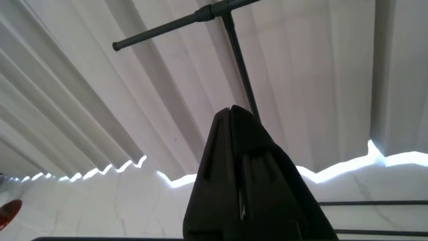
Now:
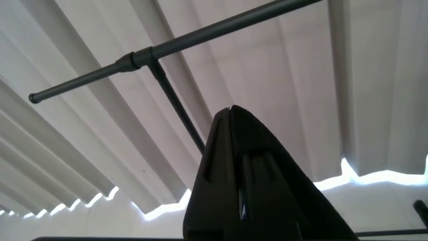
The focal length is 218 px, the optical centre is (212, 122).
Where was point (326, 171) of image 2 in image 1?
[353, 150]
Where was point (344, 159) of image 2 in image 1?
[371, 139]
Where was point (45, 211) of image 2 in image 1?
[79, 175]
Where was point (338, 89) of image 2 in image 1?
[374, 65]
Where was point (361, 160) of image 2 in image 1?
[389, 140]
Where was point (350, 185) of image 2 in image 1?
[375, 166]
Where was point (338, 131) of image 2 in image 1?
[369, 108]
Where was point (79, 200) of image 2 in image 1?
[111, 165]
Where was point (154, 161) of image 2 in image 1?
[187, 129]
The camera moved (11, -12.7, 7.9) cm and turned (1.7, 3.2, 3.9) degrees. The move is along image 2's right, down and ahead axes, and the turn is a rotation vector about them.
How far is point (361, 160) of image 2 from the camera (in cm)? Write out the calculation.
Same point in image 1: (389, 140)
Lens distortion: small
Without the rotation = (389, 140) rotated by (-1.7, -3.2, -3.9) degrees = (371, 134)
Disparity in y = 134 - 160 = -26 px
Pixels from centre = 134 - 122 = 12 px
Depth = (focal length · move down - pixels from centre · move ahead) / disparity = (218 · (-12.7) - 12 · 7.9) / (-26) = (-2768.6 - 94.8) / (-26) = -2863.4 / (-26) = 110.1 cm
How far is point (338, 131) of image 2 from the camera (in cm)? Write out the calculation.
Same point in image 1: (369, 108)
Lens distortion: small
Without the rotation = (369, 108) rotated by (-1.7, -3.2, -3.9) degrees = (350, 105)
Disparity in y = 105 - 131 = -26 px
Pixels from centre = 105 - 122 = -17 px
Depth = (focal length · move down - pixels from centre · move ahead) / disparity = (218 · (-12.7) - (-17) · 7.9) / (-26) = (-2768.6 - (-134.3)) / (-26) = -2634.3 / (-26) = 101.3 cm
